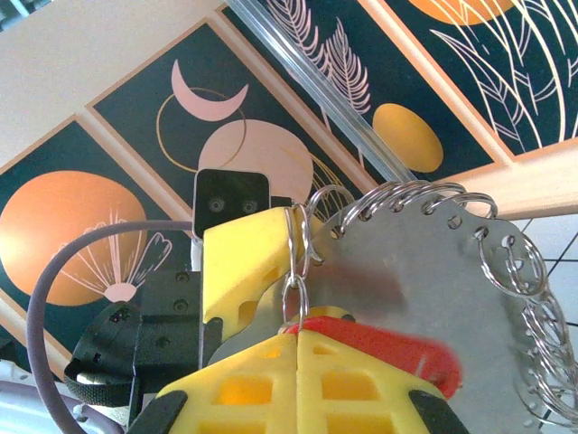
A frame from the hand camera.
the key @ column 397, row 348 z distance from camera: 9.8 centimetres
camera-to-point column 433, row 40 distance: 53.9 centimetres
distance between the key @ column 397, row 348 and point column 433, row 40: 57.2 centimetres
